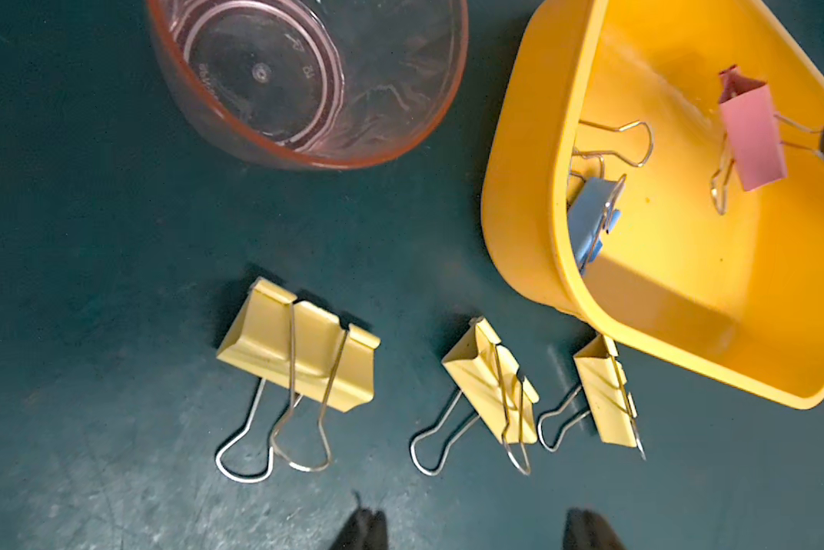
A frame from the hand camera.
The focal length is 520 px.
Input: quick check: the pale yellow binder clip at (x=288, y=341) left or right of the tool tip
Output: left
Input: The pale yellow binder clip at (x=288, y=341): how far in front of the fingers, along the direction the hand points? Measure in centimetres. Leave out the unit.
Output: 7.9
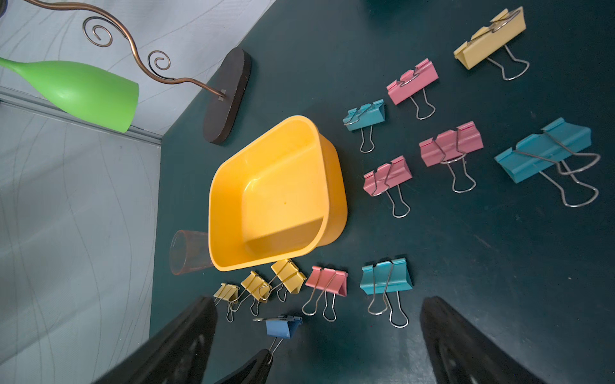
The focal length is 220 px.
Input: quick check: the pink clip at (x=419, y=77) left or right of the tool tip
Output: right
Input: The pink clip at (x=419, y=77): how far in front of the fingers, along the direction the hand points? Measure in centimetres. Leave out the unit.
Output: 20.9
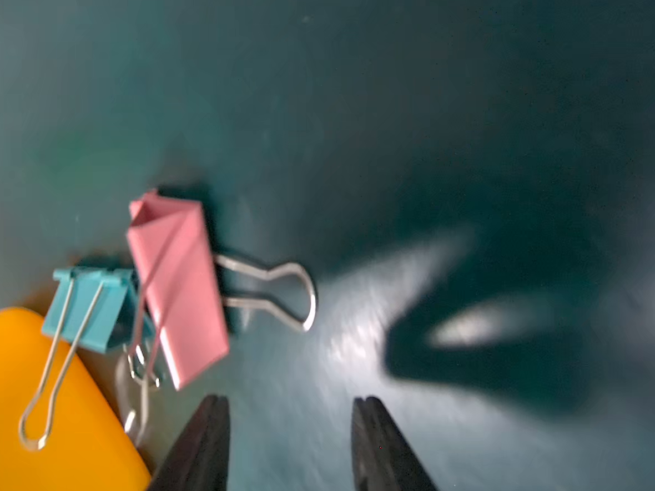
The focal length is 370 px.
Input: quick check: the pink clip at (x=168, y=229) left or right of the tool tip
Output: left
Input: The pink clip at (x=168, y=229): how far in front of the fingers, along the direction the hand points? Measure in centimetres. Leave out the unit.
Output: 3.1
